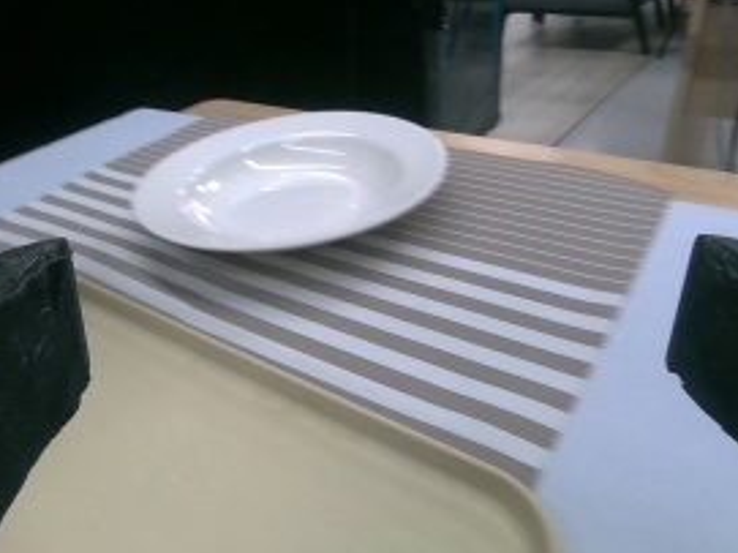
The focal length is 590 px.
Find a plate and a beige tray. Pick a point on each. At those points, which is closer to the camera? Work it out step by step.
Plate: at (290, 181), depth ≈ 45.7 cm
Beige tray: at (221, 483), depth ≈ 23.6 cm
Comparison: 23.6 < 45.7
Closer: beige tray
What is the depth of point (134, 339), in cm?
31.9
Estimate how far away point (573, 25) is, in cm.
347.4
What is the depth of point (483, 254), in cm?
35.6
